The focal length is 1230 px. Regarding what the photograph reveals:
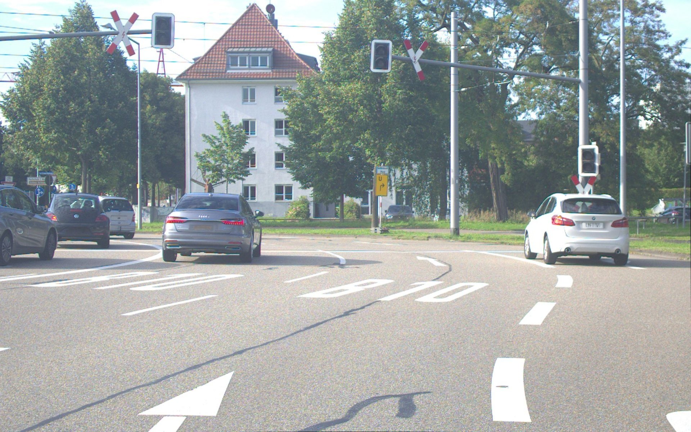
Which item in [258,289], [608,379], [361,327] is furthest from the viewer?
[258,289]

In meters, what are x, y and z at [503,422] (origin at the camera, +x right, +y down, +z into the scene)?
(1.08, 1.41, 8.32)

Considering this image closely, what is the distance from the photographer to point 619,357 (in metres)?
11.6

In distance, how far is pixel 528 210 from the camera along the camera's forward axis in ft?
230

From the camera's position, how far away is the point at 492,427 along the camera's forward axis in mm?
8012

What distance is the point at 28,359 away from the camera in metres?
10.8

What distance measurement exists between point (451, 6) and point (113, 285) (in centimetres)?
3981

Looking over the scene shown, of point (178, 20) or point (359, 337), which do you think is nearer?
point (359, 337)

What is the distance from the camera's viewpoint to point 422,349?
1176cm

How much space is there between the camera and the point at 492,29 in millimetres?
55440

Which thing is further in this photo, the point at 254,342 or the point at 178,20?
the point at 178,20

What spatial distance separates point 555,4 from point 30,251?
3631 centimetres

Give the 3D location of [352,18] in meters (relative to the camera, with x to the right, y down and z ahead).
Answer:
(0.38, -8.27, 53.16)

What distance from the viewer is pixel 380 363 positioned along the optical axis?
10.9 m

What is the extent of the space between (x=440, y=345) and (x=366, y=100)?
3912cm

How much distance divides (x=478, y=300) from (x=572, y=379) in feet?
24.1

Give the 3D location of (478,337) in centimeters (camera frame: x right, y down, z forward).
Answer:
(143, 132, 1301)

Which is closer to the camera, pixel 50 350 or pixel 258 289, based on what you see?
pixel 50 350

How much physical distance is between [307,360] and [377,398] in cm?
197

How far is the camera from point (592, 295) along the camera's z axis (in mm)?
18598

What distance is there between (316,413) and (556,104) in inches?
2356

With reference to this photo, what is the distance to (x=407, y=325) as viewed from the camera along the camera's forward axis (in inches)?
555

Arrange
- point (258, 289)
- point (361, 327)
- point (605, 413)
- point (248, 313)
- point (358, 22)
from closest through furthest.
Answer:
point (605, 413)
point (361, 327)
point (248, 313)
point (258, 289)
point (358, 22)
